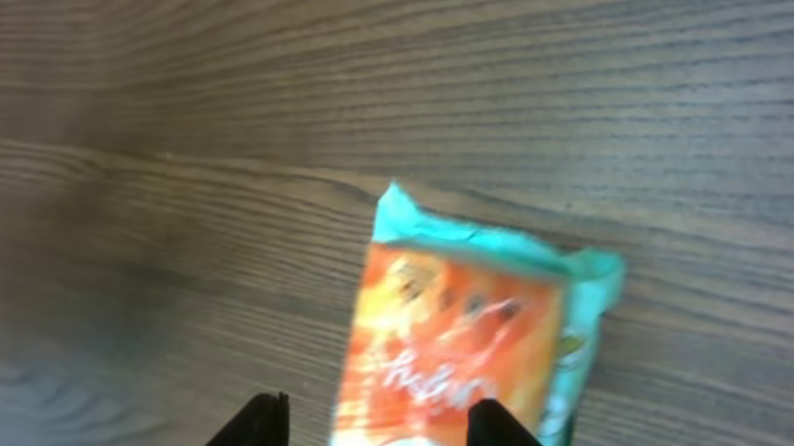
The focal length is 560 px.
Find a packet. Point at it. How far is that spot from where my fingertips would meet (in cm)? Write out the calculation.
Where the fingertips would meet: at (379, 425), depth ~ 9.5 cm
Packet: at (482, 306), depth ~ 13.7 cm
Forward = object depth - fingertip depth = 13.7 - 9.5 = 4.2 cm
Right of the fingertips ~ 2.5 cm
Down from the fingertips ~ -1.4 cm
Distance = sqrt(forward**2 + right**2 + down**2) = sqrt(4.2**2 + 2.5**2 + (-1.4)**2) = 5.1 cm
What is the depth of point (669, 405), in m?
0.238
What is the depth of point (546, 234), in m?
0.261
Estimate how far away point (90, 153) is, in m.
0.378
